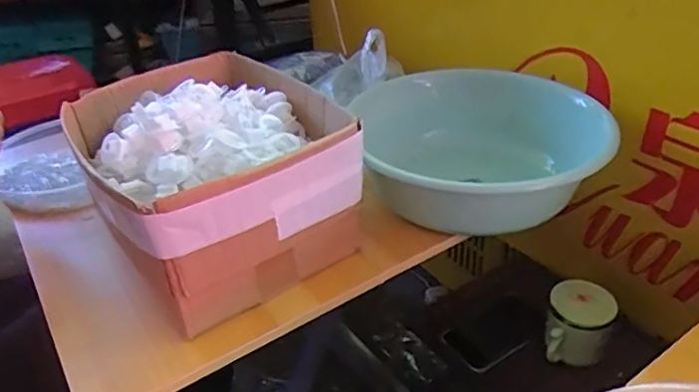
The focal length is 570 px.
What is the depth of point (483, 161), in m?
0.633
